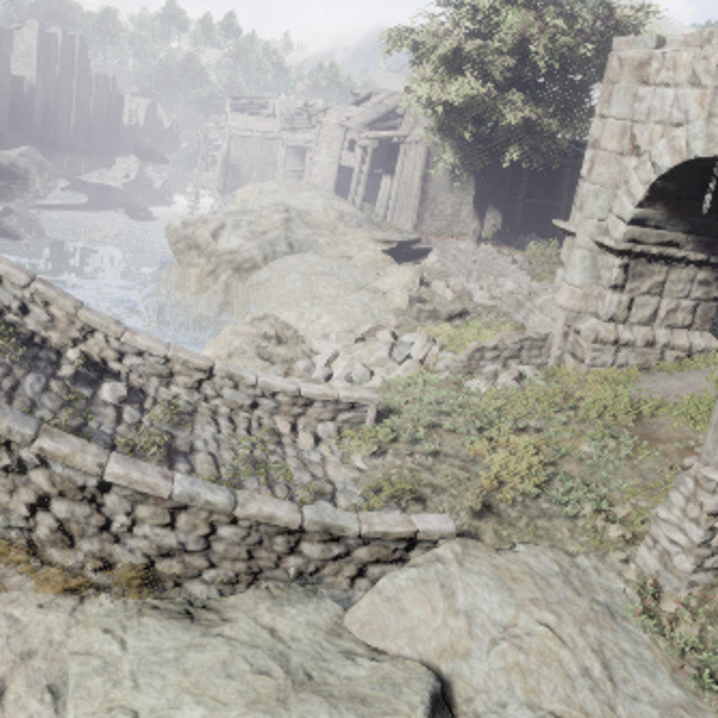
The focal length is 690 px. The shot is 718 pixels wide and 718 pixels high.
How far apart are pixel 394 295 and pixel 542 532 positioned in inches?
403

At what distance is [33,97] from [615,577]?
81.9m

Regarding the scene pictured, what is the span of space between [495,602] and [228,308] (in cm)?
1692

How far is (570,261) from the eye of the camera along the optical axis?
525 inches

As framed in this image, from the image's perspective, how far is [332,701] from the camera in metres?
6.08

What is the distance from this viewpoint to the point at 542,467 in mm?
10341

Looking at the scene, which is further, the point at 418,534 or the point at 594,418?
the point at 594,418

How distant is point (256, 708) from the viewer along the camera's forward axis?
600 cm

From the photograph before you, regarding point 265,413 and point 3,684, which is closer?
point 3,684

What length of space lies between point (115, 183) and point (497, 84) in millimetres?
35266

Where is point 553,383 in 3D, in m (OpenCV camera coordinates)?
(3.60, 0.41, 12.57)

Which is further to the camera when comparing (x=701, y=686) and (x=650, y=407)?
(x=650, y=407)

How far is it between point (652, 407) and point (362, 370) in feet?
18.7

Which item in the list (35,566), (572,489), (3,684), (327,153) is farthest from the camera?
(327,153)

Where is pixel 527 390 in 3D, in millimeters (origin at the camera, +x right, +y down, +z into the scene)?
(3069, 515, 12384)

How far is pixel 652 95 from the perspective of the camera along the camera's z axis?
38.0 feet

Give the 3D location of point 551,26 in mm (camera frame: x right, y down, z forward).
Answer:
(6913, -11941, 23231)

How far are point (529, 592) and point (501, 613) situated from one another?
18.9 inches

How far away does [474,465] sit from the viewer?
1063 centimetres

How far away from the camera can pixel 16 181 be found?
42.3 metres

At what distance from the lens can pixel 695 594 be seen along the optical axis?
25.0ft

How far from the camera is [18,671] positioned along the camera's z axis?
6.65 m

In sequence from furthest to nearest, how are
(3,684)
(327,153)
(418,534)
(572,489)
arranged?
(327,153), (572,489), (418,534), (3,684)
